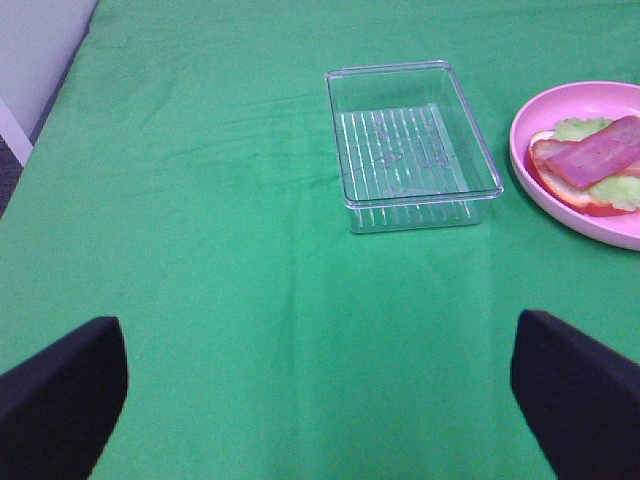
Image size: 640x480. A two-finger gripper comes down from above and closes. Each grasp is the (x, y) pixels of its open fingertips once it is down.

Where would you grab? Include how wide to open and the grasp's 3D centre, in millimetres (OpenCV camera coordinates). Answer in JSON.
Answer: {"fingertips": [[433, 120], [476, 115]], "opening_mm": 45, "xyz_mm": [141, -103, 509]}

